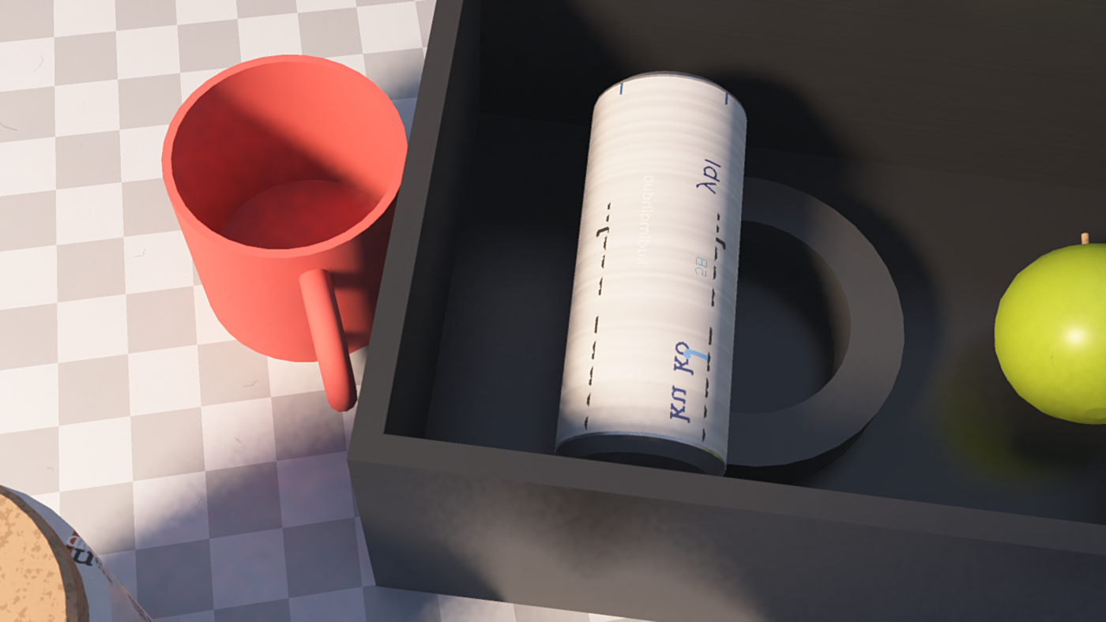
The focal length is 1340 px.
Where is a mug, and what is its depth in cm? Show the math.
Pixel: (288, 190)
Edge pixels: (246, 346), (303, 54)
Span in pixels = sqrt((303 - 246)**2 + (346 - 54)**2) = 298 px
Real span ~ 10.5 cm
Depth = focal length * real span / span in pixels = 1340 * 10.5 / 298 = 47.2 cm
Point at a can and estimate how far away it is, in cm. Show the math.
Pixel: (656, 278)
Edge pixels: (577, 260), (736, 278)
Span in pixels = sqrt((736 - 577)**2 + (278 - 260)**2) = 160 px
Real span ~ 5.1 cm
Depth = focal length * real span / span in pixels = 1340 * 5.1 / 160 = 42.7 cm
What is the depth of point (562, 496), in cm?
34.3
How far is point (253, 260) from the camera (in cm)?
41.2
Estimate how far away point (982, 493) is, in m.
0.467
